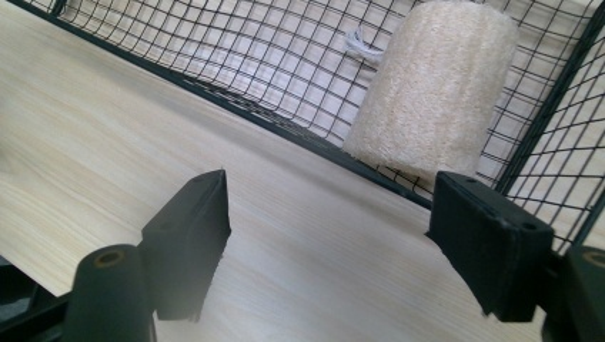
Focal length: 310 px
which one is more distant the loofah at <434, 86> or the spot at pixel <327, 70>
=> spot at pixel <327, 70>
Is it the spot at pixel <56, 56> or the spot at pixel <501, 161> that's farther from the camera?
=> spot at pixel <56, 56>
what depth is the spot at pixel <497, 140> at
Report lengths in centimetres. Just the number.
=> 18.3
So how far away from us is the spot at pixel <370, 297> in this picture (centimetres)? Just the number.
=> 19.9
